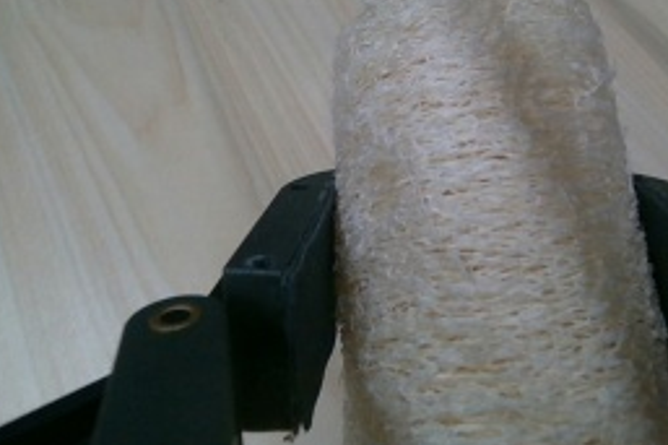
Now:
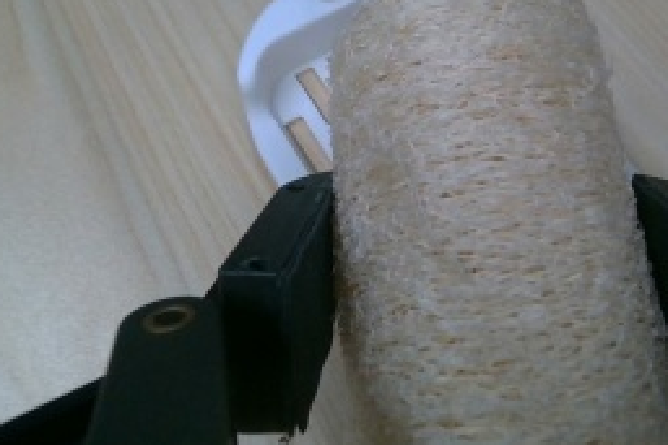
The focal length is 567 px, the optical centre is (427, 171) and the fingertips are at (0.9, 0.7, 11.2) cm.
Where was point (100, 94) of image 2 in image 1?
[237, 116]
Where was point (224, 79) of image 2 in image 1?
[323, 107]
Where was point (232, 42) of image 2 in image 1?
[328, 82]
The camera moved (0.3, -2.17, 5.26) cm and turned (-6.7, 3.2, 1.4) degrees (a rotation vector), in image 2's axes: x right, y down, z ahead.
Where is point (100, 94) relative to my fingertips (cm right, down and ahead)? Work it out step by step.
Same point in image 1: (237, 116)
Lens distortion: small
Without the rotation = (237, 116) rotated by (6.7, -3.2, -1.4) degrees = (195, 51)
Parallax in x = 195 − 100 = 95 px
Pixels from centre = 195 − 427 = -232 px
Depth = (focal length × move right − pixels from centre × move ahead) ÷ parallax = (567 × 0.3 − (-232) × 5.26) ÷ 95 = (170.1 − (-1220.32)) ÷ 95 = 1390.42 ÷ 95 = 14.6 cm
Right of the camera = (x − centre x) × depth ÷ focal length = (100 − 427) × 14.6 ÷ 567 = -8.4 cm
Down from the camera = (y − centre y) × depth ÷ focal length = (94 − 171) × 14.6 ÷ 567 = -2.0 cm
Offset = (right, down, depth) − fingertips = (-8.4, -2.0, 14.6) − (0.9, 0.7, 11.2) = (-9.3, -2.7, 3.4) cm
If I closed now, would that point be between the fingertips? no
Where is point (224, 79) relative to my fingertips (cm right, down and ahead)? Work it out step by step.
Same point in image 1: (323, 107)
Lens distortion: small
Without the rotation = (323, 107) rotated by (6.7, -3.2, -1.4) degrees = (285, 40)
Parallax in x = 285 − 224 = 61 px
Pixels from centre = 285 − 427 = -142 px
Depth = (focal length × move right − pixels from centre × move ahead) ÷ parallax = (567 × 0.3 − (-142) × 5.26) ÷ 61 = (170.1 − (-746.92)) ÷ 61 = 917.02 ÷ 61 = 15.0 cm
Right of the camera = (x − centre x) × depth ÷ focal length = (224 − 427) × 15.0 ÷ 567 = -5.4 cm
Down from the camera = (y − centre y) × depth ÷ focal length = (79 − 171) × 15.0 ÷ 567 = -2.4 cm
Offset = (right, down, depth) − fingertips = (-5.4, -2.4, 15.0) − (0.9, 0.7, 11.2) = (-6.3, -3.1, 3.8) cm
If I closed now, would that point be between the fingertips? no
